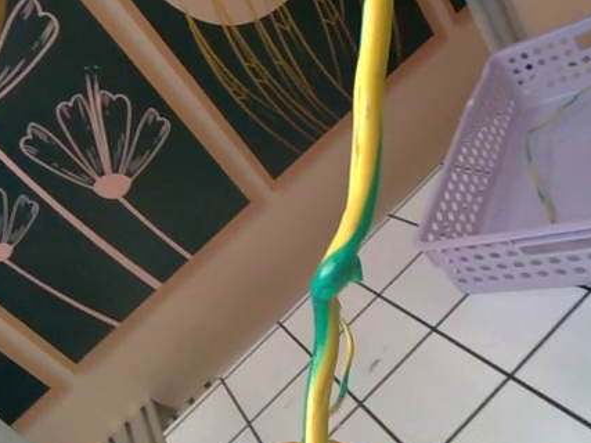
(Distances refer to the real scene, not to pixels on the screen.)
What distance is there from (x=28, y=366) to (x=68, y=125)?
0.298 meters

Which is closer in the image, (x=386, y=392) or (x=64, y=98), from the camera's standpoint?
(x=386, y=392)

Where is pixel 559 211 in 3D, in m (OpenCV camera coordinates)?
(0.256, -0.010, 0.530)

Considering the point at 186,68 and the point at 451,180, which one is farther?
the point at 186,68

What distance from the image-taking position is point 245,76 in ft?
2.284

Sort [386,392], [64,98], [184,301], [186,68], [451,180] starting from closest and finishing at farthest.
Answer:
[386,392] < [451,180] < [64,98] < [186,68] < [184,301]

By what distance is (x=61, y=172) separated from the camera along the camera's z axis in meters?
0.631

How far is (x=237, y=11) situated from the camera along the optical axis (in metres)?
0.677

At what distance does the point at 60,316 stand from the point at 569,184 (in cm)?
59.4

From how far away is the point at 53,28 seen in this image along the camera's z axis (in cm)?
60.0

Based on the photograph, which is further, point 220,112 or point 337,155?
point 337,155

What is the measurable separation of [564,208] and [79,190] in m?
0.525

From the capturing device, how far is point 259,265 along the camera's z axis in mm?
752

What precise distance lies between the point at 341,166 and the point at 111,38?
1.088ft

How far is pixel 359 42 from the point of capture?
746 millimetres

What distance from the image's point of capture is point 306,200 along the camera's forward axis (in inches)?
29.95

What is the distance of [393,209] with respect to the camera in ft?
2.360

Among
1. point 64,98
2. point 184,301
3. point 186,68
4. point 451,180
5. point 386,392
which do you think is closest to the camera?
point 386,392

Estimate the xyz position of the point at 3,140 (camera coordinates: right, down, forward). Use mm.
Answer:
(-318, -88, 601)

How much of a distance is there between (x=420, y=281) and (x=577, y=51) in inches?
12.69

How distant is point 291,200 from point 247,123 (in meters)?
0.118

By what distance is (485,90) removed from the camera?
0.650 metres

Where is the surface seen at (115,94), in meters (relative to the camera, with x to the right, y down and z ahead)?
(-0.206, -0.144, 0.639)
